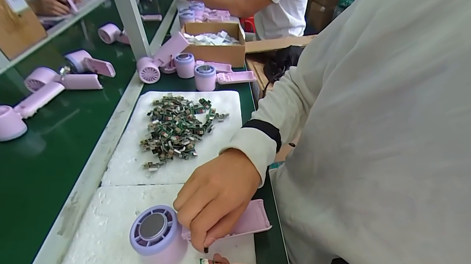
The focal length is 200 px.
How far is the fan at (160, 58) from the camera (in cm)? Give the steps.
Opposite edges: (139, 77), (188, 42)
True size ≈ 16.9 cm
Size in pixels = √((188 - 139)² + (77 - 42)²) = 60 px
Depth = focal length · true size / size in pixels = 200 · 16.9 / 60 = 56.3 cm
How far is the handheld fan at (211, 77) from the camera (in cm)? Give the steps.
Opposite edges: (194, 77), (255, 77)
True size ≈ 16.8 cm
Size in pixels = 255 - 194 = 61 px
Depth = focal length · true size / size in pixels = 200 · 16.8 / 61 = 55.1 cm
